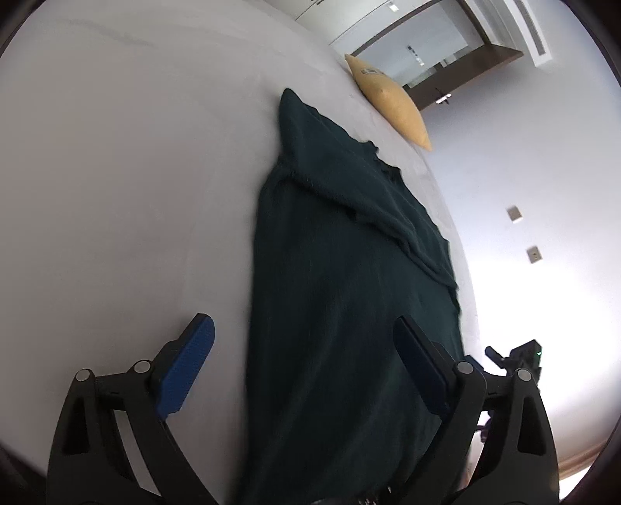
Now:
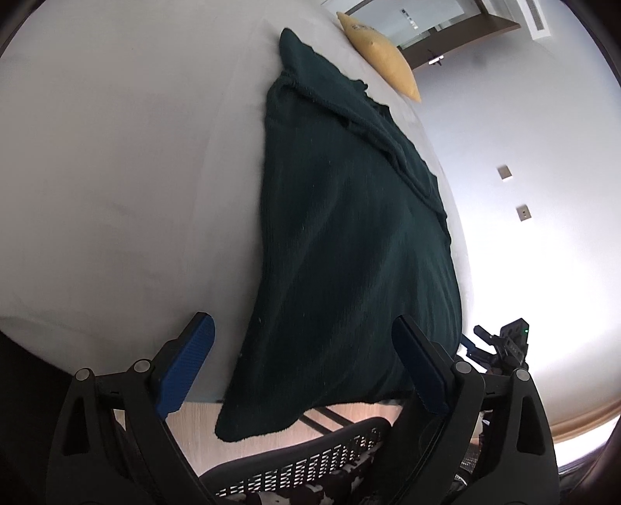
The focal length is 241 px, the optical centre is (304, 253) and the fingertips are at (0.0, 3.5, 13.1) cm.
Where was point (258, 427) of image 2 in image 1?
out of view
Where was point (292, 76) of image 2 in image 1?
[291, 165]
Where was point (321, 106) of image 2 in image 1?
[325, 198]
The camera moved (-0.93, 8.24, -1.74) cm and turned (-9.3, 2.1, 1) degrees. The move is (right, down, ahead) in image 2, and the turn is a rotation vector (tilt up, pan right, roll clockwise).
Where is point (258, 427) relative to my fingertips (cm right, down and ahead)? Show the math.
In image 1: out of view, so can't triangulate
Estimated depth ≈ 11.9 cm
Right of the camera ≈ -2.8 cm
Down from the camera ≈ 10.8 cm
Offset = (right, down, depth) − fingertips = (-2.8, 10.8, 11.9) − (0.0, 3.5, 13.1) = (-2.8, 7.3, -1.2) cm
Would the fingertips close on that exact spot? no
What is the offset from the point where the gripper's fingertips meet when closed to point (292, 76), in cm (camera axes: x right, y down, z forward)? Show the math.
In image 1: (291, 165)
Lens distortion: too large to triangulate
Estimated depth ≈ 22.9 cm
Right of the camera ≈ -1.4 cm
Down from the camera ≈ -20.9 cm
Offset = (right, down, depth) − fingertips = (-1.4, -20.9, 22.9) − (0.0, 3.5, 13.1) = (-1.4, -24.4, 9.8) cm
Would the fingertips close on that exact spot? no
